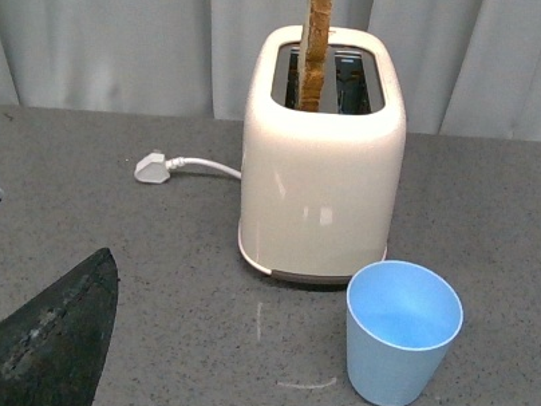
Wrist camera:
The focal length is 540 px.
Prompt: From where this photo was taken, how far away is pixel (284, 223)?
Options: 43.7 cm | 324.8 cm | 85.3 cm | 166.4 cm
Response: 43.7 cm

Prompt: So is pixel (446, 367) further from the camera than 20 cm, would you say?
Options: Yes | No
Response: Yes

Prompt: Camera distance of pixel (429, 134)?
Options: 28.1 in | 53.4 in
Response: 28.1 in

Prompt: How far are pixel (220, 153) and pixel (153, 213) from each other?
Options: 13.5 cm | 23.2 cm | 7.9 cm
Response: 13.5 cm

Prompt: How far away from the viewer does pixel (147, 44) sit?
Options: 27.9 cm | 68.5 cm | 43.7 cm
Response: 68.5 cm

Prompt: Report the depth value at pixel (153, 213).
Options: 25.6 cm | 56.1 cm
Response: 56.1 cm

